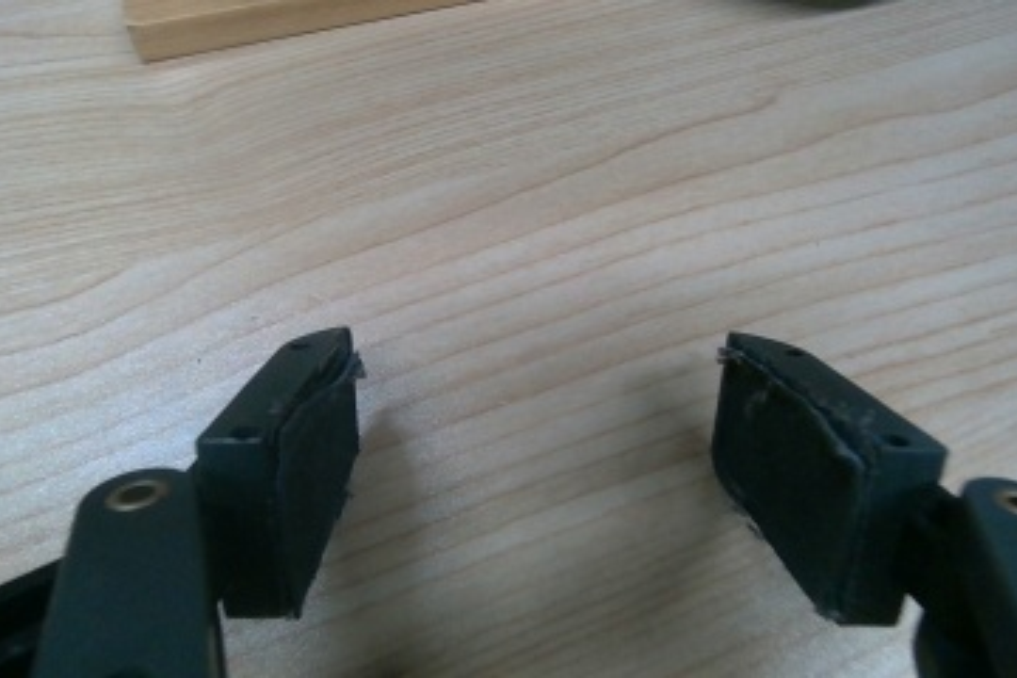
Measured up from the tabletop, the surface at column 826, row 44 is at 0.0 centimeters.
